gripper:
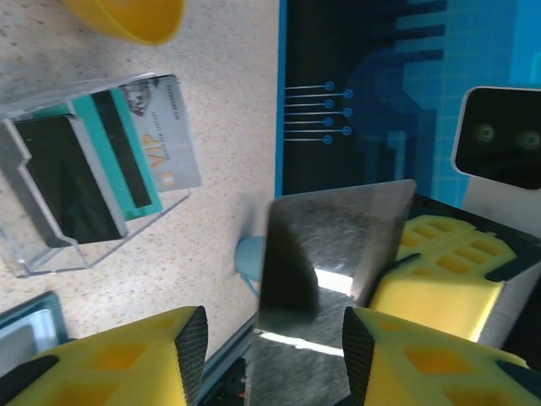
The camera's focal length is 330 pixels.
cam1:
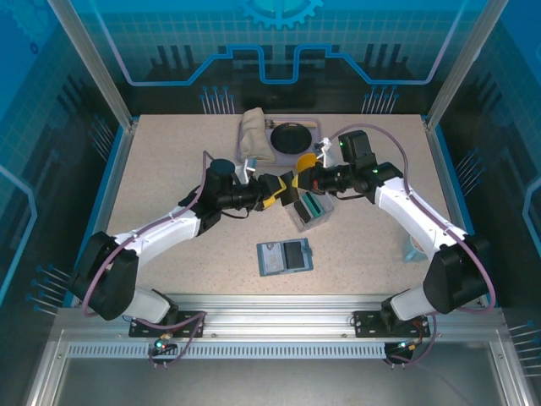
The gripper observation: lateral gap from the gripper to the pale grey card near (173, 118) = 8 cm to the left.
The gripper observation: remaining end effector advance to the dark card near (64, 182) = 11 cm.
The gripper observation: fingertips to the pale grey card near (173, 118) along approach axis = 18 cm.
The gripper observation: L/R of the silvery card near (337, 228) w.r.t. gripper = Right.
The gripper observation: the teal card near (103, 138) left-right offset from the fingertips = 11 cm to the left.
